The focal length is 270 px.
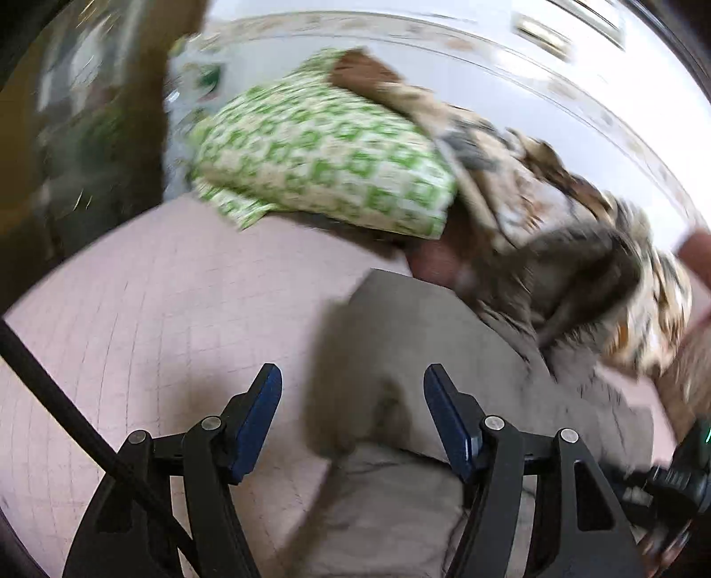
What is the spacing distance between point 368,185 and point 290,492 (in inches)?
14.76

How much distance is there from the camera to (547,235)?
268 mm

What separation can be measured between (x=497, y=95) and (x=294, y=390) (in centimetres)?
78.7

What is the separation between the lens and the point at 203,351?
250 millimetres

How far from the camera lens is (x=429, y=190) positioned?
1.144ft

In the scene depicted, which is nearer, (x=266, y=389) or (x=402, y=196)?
(x=266, y=389)

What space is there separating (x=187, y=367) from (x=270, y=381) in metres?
0.189

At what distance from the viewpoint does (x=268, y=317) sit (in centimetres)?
31.2

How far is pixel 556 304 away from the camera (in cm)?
36.3

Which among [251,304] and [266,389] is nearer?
[266,389]

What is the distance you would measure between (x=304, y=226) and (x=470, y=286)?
32.3cm

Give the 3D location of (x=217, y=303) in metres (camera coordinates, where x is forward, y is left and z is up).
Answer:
(0.305, 0.167, -0.008)

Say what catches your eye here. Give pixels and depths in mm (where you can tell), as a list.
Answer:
- white wall [489,58]
- brown patterned blanket [533,178]: 436 mm
- green-and-white patterned pillow [320,151]: 368 mm
- pink quilted bedspread [156,311]: 266 mm

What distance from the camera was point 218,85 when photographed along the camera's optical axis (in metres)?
0.538

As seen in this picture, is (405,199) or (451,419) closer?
(451,419)

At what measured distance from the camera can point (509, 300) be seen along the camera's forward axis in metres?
0.335

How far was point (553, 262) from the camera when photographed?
0.299 meters

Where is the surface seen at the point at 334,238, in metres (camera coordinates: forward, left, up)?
(0.476, 0.034, 0.103)
